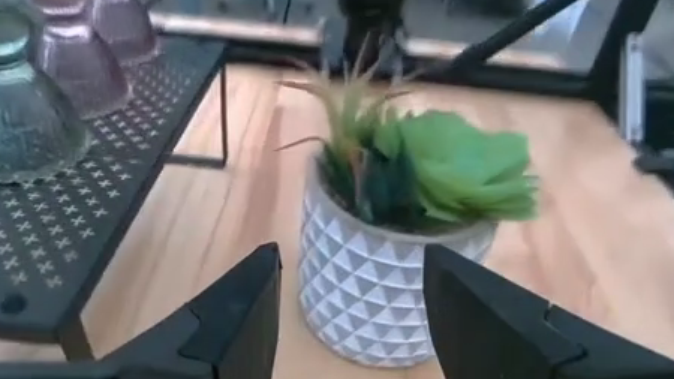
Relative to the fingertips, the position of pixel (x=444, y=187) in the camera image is higher.
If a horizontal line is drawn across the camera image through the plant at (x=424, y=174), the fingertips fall below it.
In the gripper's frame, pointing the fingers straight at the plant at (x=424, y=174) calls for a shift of 5.2 centimeters to the right and 3.0 centimeters down.
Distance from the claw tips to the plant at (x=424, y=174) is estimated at 16.9 centimeters.
